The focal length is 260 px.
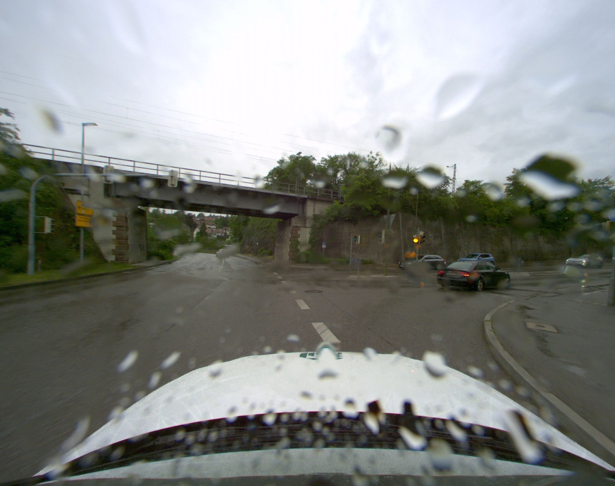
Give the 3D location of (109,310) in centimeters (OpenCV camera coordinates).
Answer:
(-532, 181, 713)

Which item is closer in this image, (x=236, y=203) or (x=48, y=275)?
(x=48, y=275)

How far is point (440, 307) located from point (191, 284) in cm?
1111

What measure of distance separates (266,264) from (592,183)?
58583 millimetres

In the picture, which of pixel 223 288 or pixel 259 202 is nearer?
pixel 223 288

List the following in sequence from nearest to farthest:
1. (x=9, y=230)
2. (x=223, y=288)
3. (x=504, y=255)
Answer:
1. (x=223, y=288)
2. (x=9, y=230)
3. (x=504, y=255)

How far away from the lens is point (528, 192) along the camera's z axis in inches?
1488

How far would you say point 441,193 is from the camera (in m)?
30.4

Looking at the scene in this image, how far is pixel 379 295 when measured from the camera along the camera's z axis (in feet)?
32.0

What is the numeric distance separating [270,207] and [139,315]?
2567 centimetres

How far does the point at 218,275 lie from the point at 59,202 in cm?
1574

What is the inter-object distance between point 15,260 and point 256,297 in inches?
608

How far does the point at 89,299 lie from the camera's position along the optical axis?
9.02m

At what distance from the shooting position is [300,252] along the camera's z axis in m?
31.6

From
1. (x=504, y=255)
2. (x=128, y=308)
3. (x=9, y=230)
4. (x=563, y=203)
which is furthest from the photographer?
(x=563, y=203)

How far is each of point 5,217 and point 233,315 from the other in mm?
18294

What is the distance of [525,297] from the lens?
961 cm

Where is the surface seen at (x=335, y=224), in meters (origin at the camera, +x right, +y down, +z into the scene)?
(3.34, -2.14, 30.78)

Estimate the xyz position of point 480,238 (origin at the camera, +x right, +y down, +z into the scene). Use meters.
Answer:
(21.88, -0.56, 32.01)

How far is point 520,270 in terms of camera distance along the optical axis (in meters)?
24.2

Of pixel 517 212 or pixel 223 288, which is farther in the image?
pixel 517 212

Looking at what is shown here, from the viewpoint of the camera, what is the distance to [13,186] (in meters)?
16.1

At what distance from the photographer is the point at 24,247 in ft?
54.0
